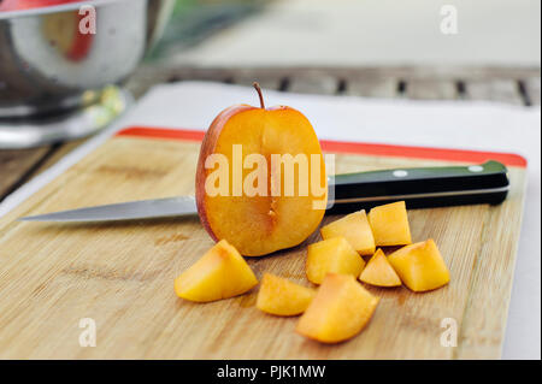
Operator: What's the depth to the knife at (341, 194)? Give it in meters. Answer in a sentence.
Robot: From the lens, the knife at (341, 194) is about 0.413 m away.
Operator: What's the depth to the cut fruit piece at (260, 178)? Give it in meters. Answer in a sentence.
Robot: From the lens, the cut fruit piece at (260, 178) is about 0.382 m away.
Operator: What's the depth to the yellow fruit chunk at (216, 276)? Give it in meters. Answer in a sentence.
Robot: From the lens, the yellow fruit chunk at (216, 276) is about 0.357 m away.
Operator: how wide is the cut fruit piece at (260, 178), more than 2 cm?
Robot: yes
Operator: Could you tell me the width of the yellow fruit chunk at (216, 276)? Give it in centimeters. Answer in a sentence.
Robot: The width across the yellow fruit chunk at (216, 276) works out to 1.8 cm.
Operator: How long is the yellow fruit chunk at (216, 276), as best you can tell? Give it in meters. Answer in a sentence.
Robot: The estimated length of the yellow fruit chunk at (216, 276) is 0.027 m.
